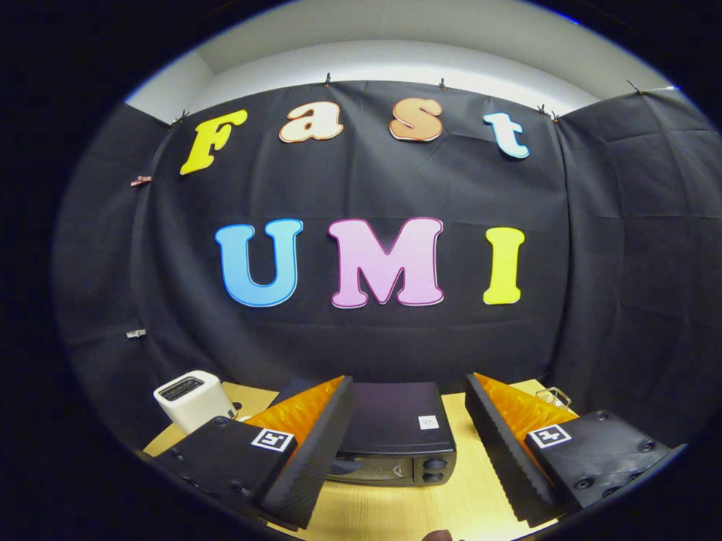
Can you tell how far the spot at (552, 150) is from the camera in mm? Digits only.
768

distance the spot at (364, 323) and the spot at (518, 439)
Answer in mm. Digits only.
789

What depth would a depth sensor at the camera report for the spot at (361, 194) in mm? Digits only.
827

